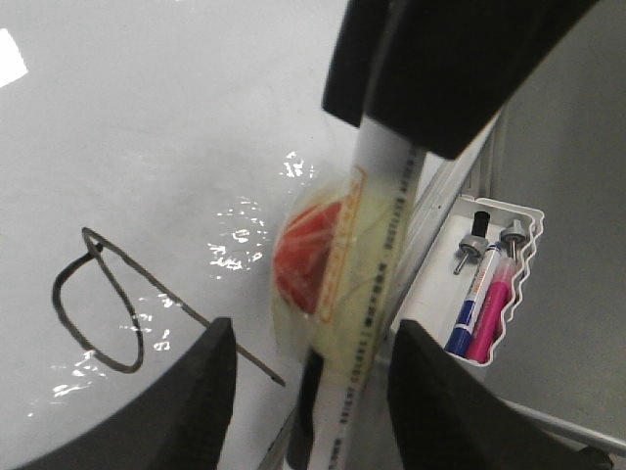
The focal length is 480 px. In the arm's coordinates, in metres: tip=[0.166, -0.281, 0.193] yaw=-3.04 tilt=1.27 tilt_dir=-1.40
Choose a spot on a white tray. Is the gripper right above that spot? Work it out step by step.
White tray: pixel (437, 283)
Where the gripper would land: (311, 352)
Gap right in the image ≈ 0.078 m
Gap up in the image ≈ 0.260 m
Image right, in the arm's axes = (cos(yaw), sin(yaw)) = (cos(-3.04), sin(-3.04)) = (-0.995, -0.101)
Image up, in the arm's axes = (-sin(yaw), cos(yaw)) = (0.101, -0.995)
Move = gap right × image right + gap up × image up = 0.078 × (-0.995, -0.101) + 0.260 × (0.101, -0.995) = (-0.051, -0.267) m
Goal = tip + move = (0.166, -0.281) + (-0.051, -0.267) = (0.115, -0.548) m
Distance to move = √((-0.051)² + (-0.267)²) = 0.272 m
Lined up (within 0.02 m)? 0.272 ≥ 0.02, so no
